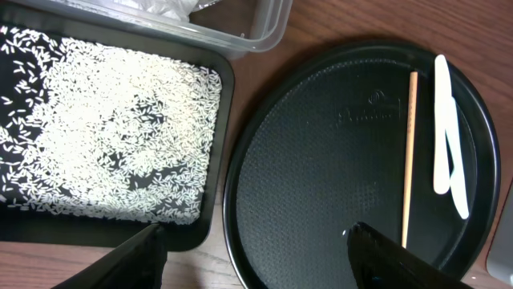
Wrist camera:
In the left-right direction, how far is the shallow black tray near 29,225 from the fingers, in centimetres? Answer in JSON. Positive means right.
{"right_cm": -21.1}

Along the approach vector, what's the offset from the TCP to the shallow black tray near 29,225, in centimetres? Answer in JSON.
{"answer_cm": 10.9}

